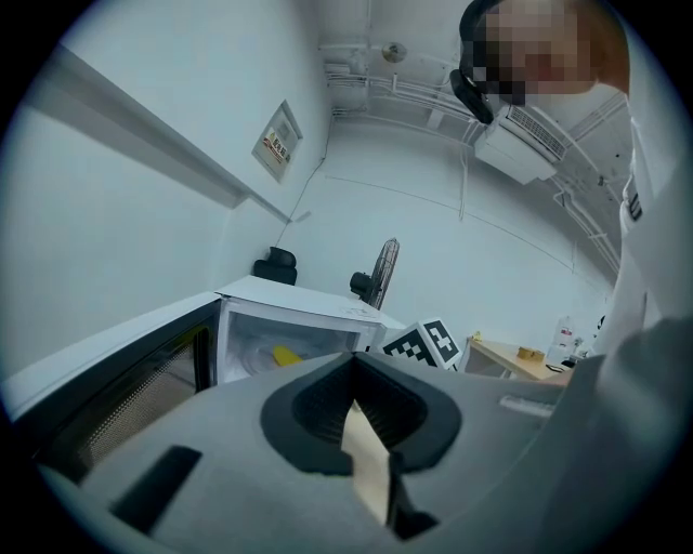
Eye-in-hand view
Figure out whether the spot at pixel <245, 216> or the spot at pixel <482, 238> is nearer the camera.
Answer:
Pretty sure it's the spot at pixel <245, 216>.
What's the range from the camera to the spot at pixel <472, 364>?
Answer:
I'd say 1.546 m.
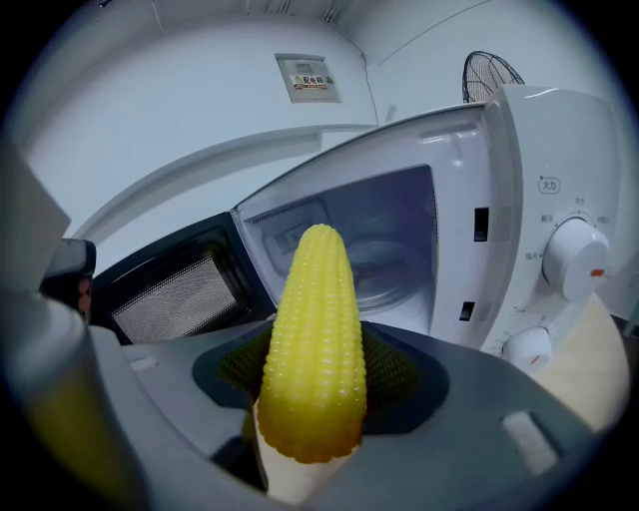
Figure out whether the spot at pixel <406, 263> or the spot at pixel <367, 157> is nearer the camera.
Answer:
Pretty sure it's the spot at pixel <367, 157>.
What's the range from the camera to the spot at pixel <207, 242>?
Answer:
I'd say 0.223 m.
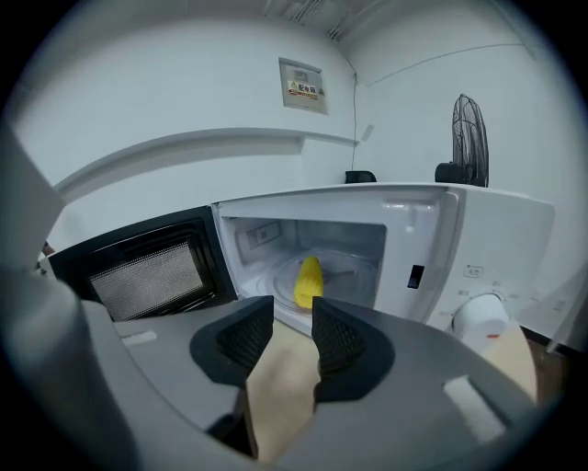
Figure out whether the spot at pixel <209, 246> or the spot at pixel <350, 140> is nearer the camera.
Answer:
Pretty sure it's the spot at pixel <209, 246>.
What's the range from the camera to the spot at pixel <244, 193>?
Answer:
I'd say 1.022 m.
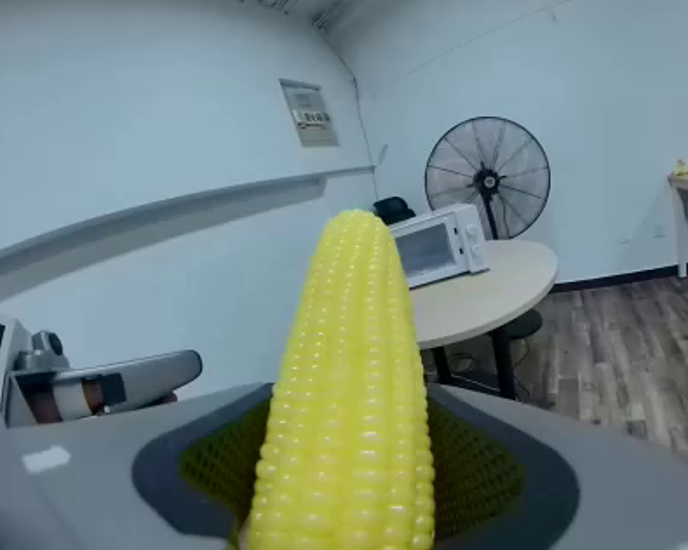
Figure out whether the spot at pixel <575, 322> or the spot at pixel <532, 392> is nearer the camera.
Answer:
Pretty sure it's the spot at pixel <532, 392>.
What's the range from the camera to the spot at pixel <356, 348>?
Answer:
I'd say 0.095 m.
